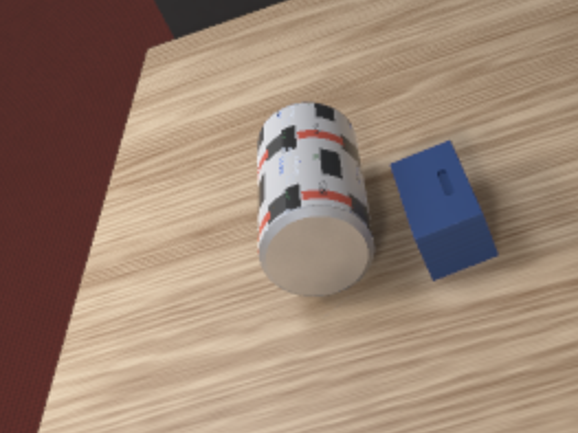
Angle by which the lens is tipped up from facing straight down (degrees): 56°
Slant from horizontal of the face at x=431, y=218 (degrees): 1°
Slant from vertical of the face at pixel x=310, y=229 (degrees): 1°
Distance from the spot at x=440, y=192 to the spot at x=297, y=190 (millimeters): 82 millimeters
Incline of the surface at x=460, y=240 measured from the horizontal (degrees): 90°
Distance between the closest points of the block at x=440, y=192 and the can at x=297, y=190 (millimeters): 18 millimeters
